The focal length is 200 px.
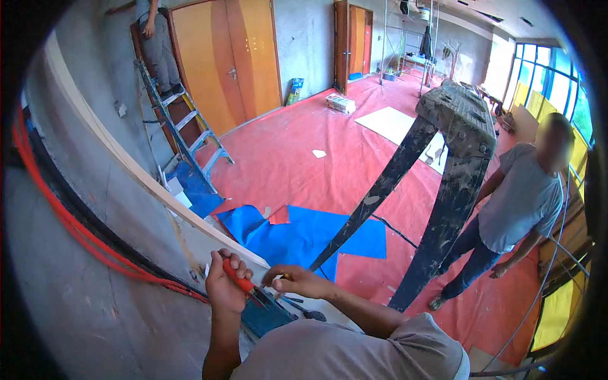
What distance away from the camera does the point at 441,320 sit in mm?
1134

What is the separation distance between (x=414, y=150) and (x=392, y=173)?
0.073 m

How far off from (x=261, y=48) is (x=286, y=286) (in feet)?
10.586

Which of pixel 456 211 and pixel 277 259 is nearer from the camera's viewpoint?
pixel 456 211

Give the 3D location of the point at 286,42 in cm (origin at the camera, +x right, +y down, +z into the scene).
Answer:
(-29.9, -261.0, 264.9)

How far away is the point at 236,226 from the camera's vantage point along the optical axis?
176.5 cm

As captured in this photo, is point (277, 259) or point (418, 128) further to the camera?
point (277, 259)

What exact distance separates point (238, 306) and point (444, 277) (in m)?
1.828

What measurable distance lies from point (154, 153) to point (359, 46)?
5611 millimetres

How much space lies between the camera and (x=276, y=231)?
1752 mm

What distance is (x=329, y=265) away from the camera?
4.986 feet

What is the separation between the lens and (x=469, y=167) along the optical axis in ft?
0.735

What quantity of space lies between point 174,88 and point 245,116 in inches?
64.59

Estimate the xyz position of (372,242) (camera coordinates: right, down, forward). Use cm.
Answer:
(62.5, 44.6, 163.8)

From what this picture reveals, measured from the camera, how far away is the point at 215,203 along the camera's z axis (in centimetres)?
198.8

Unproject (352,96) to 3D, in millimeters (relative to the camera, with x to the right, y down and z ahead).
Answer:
(1049, -2051, 3711)

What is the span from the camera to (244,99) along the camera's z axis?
2.853 meters

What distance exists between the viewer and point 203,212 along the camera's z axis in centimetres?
188.1

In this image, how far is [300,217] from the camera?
5.990 feet

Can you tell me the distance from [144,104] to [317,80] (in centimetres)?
329.0
